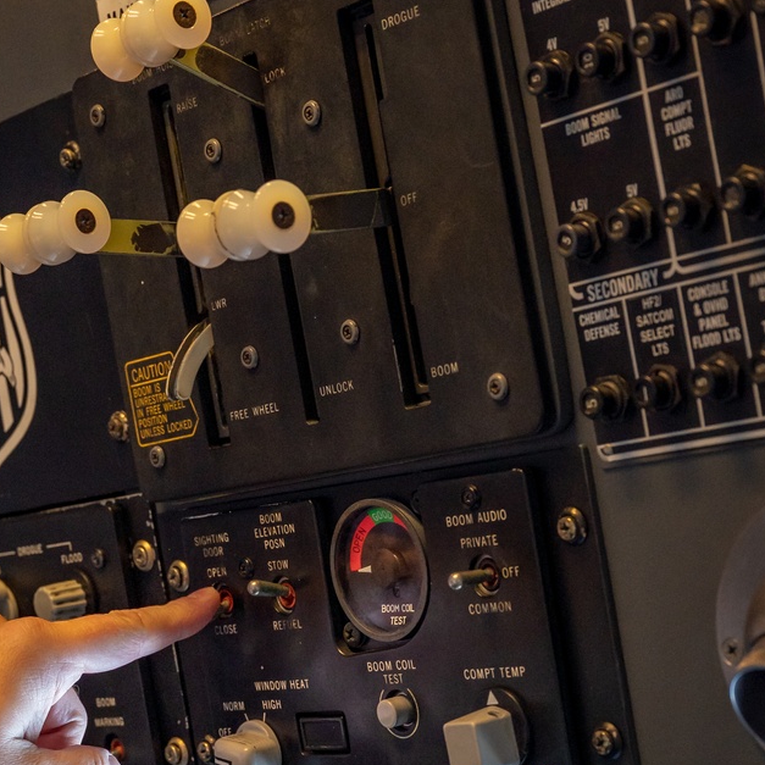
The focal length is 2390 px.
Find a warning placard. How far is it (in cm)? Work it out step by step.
Pixel: (156, 402)
Edge pixels: (139, 358), (172, 441)
Apparent size = √((172 - 139)² + (441 - 358)²) = 89 px
Actual size ≈ 3.1 cm
Distance from the camera = focal length × actual size / apparent size = 2390 × 3.1 / 89 = 83.2 cm
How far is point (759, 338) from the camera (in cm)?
67.2
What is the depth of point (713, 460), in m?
0.69
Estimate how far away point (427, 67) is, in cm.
73.4
